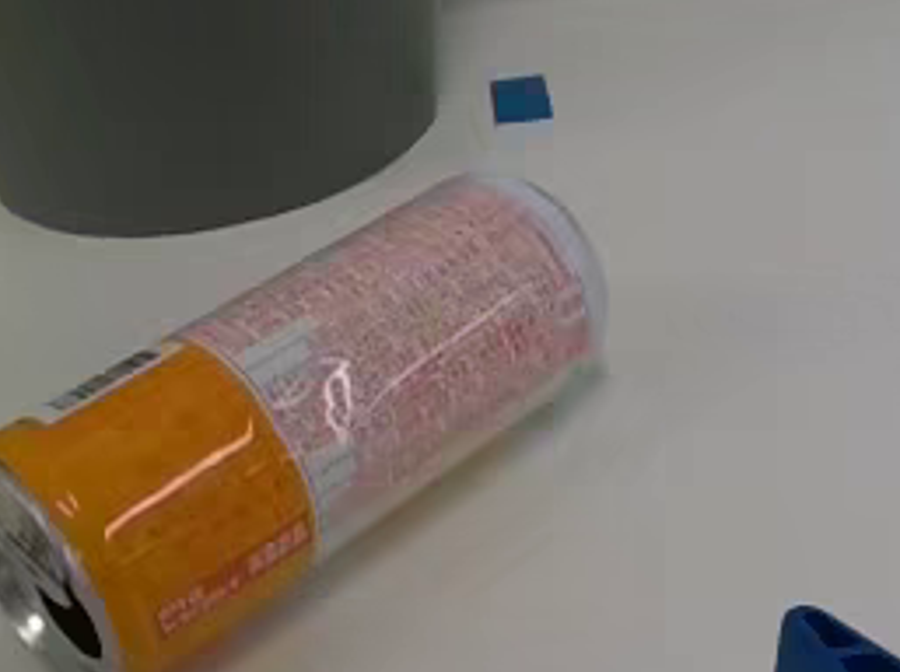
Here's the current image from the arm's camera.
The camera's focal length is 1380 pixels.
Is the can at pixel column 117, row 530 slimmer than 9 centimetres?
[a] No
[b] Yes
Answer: b
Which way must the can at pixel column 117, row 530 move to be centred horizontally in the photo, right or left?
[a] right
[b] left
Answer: a
